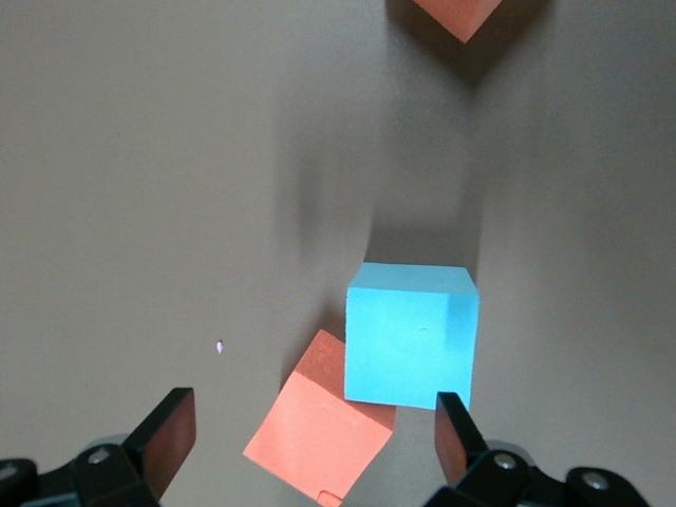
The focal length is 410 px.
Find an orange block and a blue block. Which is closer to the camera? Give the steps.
Orange block: at (318, 438), depth ≈ 21.6 cm
Blue block: at (412, 322), depth ≈ 19.4 cm
Compare the depths: 19.4 < 21.6
Answer: blue block
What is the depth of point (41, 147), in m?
0.281
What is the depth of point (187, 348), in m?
0.289
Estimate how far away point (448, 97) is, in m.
0.227
